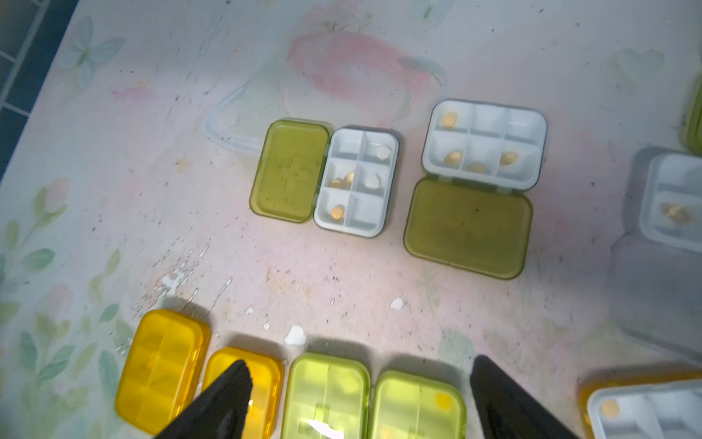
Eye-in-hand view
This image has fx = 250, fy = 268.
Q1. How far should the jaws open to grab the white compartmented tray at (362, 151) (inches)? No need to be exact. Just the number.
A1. 3

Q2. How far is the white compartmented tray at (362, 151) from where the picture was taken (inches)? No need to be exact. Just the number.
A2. 10

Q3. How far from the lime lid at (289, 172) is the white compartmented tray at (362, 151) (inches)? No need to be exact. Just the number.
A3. 3

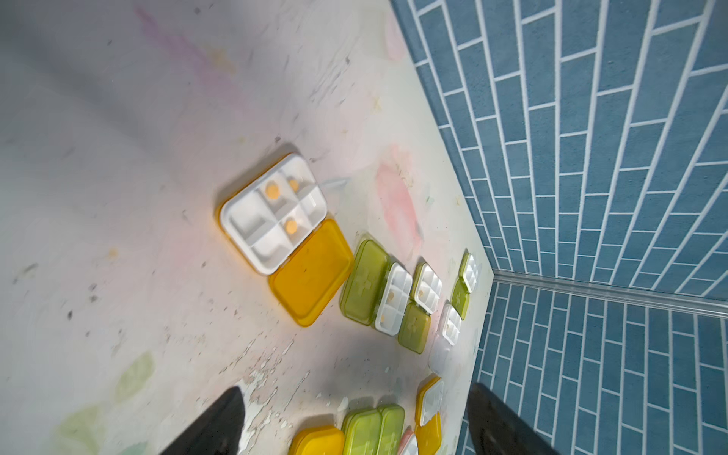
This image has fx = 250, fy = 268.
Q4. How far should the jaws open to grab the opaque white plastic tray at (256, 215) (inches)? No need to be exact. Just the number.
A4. 4

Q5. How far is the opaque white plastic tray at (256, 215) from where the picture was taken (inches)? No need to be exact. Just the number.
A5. 8

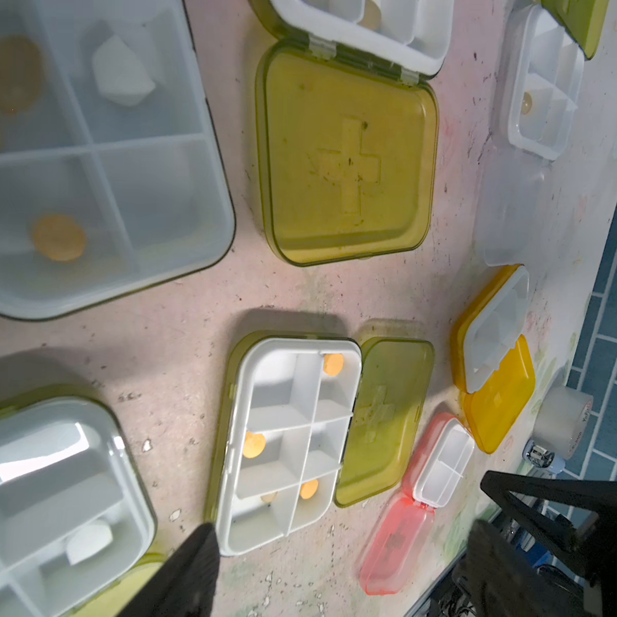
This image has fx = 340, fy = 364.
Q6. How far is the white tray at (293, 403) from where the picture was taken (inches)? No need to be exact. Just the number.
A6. 7

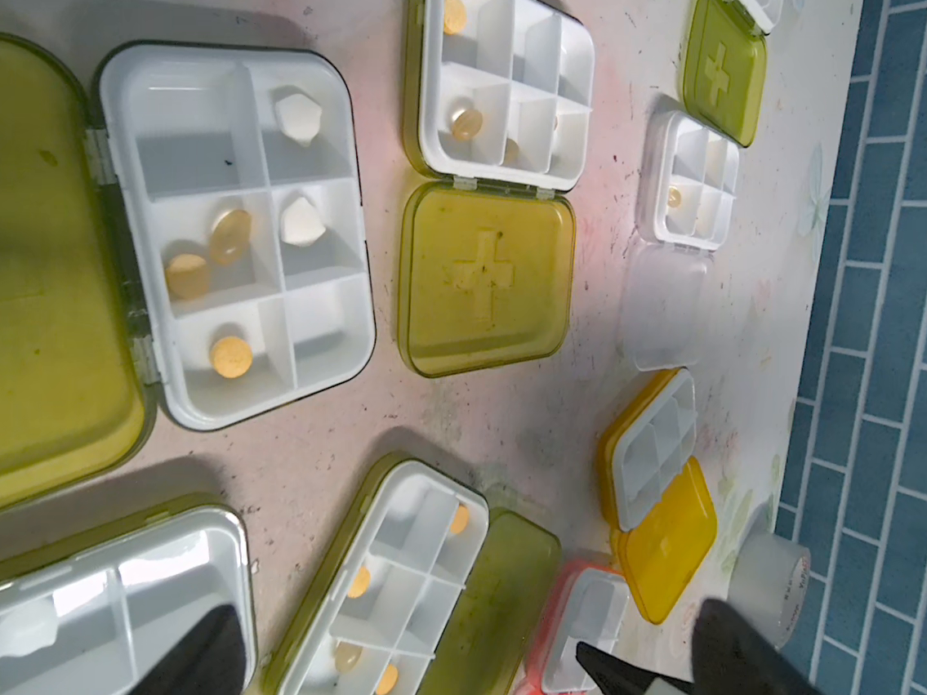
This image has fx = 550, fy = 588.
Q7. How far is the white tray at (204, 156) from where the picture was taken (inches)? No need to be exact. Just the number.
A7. 6

